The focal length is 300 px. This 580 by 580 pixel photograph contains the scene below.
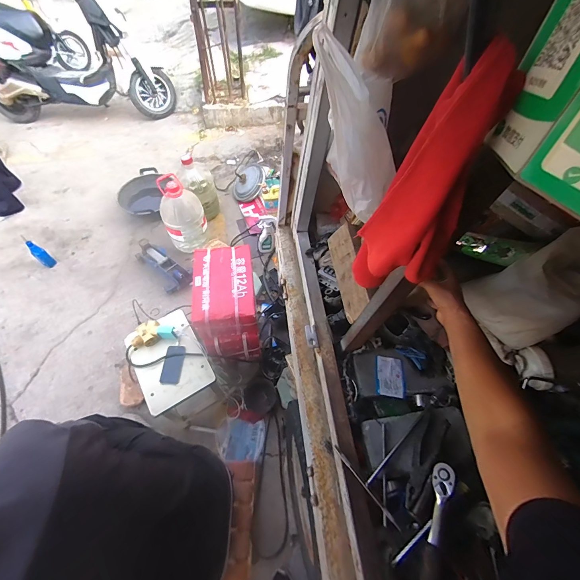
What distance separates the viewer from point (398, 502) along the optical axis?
2.130 feet

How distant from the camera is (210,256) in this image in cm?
109.5

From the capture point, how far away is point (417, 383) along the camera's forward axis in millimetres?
780

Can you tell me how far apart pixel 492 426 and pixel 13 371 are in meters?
1.813

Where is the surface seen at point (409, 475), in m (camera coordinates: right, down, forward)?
(0.246, 0.385, 0.654)

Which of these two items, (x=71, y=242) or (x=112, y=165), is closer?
(x=71, y=242)

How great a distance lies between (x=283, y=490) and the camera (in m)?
1.221

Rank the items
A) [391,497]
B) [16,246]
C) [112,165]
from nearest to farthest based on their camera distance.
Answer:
[391,497] < [16,246] < [112,165]

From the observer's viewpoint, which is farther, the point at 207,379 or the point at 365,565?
the point at 207,379

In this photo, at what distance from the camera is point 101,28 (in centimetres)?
189.7

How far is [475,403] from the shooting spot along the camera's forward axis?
1.485 feet

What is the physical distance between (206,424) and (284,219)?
922mm

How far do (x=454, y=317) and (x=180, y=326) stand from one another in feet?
3.002

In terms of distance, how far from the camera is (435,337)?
777mm

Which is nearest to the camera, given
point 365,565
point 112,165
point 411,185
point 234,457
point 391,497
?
point 411,185

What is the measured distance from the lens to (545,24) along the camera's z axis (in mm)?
264

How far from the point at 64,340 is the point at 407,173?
1.717 m

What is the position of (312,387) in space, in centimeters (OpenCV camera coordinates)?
(5.5, 24.8, 79.0)

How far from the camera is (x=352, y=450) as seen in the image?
0.667 m

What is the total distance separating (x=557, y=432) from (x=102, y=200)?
7.688ft

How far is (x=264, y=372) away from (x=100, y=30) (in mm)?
2421

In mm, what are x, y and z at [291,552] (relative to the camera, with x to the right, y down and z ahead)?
(3, 922, 1106)

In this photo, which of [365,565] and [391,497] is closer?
[365,565]
